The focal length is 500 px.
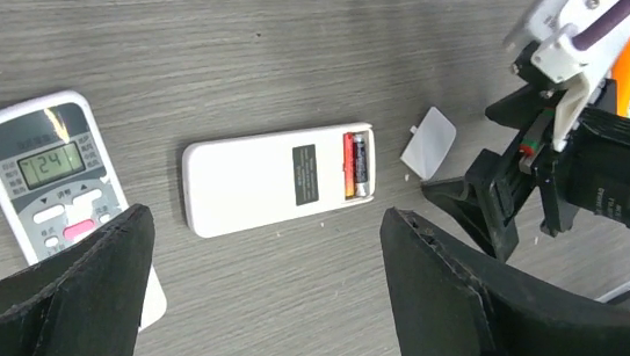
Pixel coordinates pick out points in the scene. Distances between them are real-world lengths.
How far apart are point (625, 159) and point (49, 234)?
0.301m

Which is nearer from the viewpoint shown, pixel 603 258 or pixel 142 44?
pixel 142 44

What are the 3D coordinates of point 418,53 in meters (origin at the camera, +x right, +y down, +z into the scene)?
(0.076, -0.092, 0.371)

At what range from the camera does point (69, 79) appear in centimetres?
24.4

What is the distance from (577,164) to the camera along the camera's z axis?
29.1 cm

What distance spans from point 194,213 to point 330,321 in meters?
0.144

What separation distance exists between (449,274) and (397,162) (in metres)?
0.283

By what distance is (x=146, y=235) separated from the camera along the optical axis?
13.6 centimetres

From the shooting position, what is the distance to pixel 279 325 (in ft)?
1.118

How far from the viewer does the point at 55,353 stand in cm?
7.9

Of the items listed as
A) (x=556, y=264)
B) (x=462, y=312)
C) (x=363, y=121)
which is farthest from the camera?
(x=556, y=264)

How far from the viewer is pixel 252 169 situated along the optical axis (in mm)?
290

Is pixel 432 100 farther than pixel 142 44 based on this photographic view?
Yes

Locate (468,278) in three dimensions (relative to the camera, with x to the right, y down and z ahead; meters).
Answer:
(0.027, 0.018, 0.092)

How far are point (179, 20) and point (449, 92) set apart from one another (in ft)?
0.721

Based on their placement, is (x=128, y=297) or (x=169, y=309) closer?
(x=128, y=297)

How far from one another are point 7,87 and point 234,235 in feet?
0.492

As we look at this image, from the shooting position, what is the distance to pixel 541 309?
0.243ft

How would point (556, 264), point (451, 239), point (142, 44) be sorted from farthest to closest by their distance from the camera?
point (556, 264), point (142, 44), point (451, 239)

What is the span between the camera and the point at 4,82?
0.749ft

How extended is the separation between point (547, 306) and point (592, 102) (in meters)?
0.262

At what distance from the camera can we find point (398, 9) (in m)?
0.353

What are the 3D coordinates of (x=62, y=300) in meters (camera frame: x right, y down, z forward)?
(-0.042, 0.020, 0.081)
